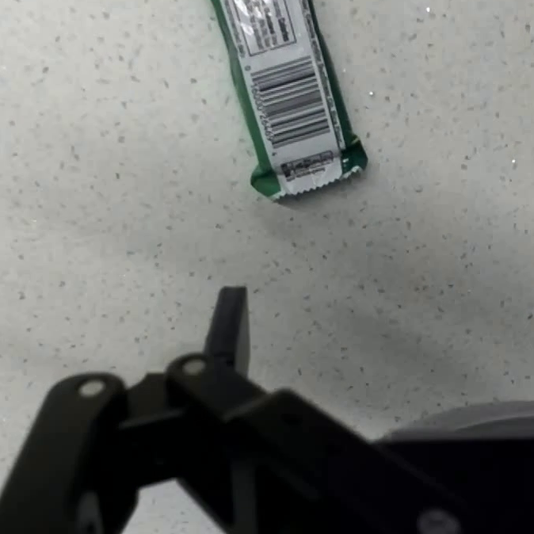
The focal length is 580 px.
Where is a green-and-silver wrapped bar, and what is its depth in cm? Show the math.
Pixel: (290, 89)
Edge pixels: (233, 83), (328, 58)
Apparent size = √((328 − 233)² + (83 − 58)²) = 98 px
Real size ≈ 3.9 cm
Depth = focal length × real size / apparent size = 580 × 3.9 / 98 = 23.1 cm
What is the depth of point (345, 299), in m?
0.288
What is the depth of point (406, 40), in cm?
25.0
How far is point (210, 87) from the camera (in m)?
0.250
